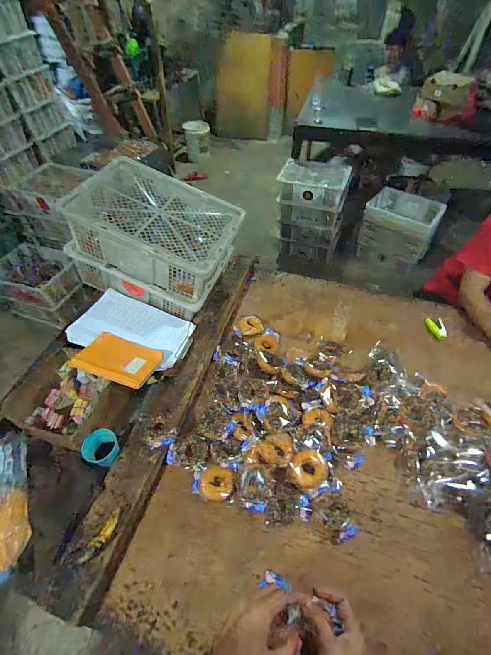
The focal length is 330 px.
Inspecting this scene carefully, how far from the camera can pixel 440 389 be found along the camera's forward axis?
946 millimetres

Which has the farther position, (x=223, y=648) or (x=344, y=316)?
(x=344, y=316)

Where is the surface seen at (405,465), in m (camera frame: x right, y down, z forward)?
(0.419, 0.360, 0.862)

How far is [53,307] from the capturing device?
2057 millimetres

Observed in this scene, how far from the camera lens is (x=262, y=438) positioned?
34.79 inches

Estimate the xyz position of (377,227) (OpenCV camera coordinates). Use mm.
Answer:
(1046, -794, 2608)

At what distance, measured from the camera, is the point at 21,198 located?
7.319ft

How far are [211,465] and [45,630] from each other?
0.449 m

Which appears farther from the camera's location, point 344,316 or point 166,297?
point 344,316

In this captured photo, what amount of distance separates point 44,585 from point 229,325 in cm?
83.8

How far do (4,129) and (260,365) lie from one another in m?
2.259

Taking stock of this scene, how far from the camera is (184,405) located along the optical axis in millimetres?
963

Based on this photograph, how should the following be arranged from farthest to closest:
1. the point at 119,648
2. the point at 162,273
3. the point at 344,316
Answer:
the point at 344,316 > the point at 162,273 > the point at 119,648

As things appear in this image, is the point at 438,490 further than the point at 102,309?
No

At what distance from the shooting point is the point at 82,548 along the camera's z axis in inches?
29.28

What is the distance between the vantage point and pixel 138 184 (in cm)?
110.3

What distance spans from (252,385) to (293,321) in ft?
1.178

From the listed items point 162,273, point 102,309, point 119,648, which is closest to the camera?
point 119,648

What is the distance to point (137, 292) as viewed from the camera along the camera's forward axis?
45.46 inches

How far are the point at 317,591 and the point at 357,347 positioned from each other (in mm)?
736

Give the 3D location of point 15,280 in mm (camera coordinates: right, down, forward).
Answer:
(-1580, -322, 2277)

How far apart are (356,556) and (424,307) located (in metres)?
0.901

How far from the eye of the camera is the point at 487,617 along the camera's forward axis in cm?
69.2
